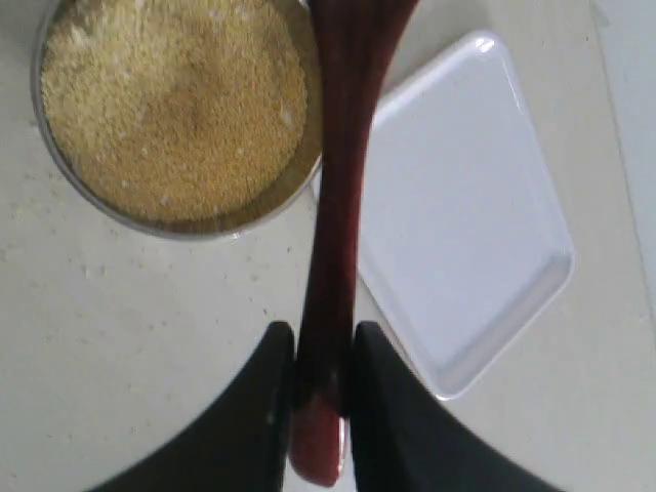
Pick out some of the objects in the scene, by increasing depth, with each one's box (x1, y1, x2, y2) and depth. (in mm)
golden grain: [42, 0, 306, 222], 249 mm
metal bowl: [31, 0, 322, 239], 267 mm
white plastic tray: [359, 32, 574, 399], 416 mm

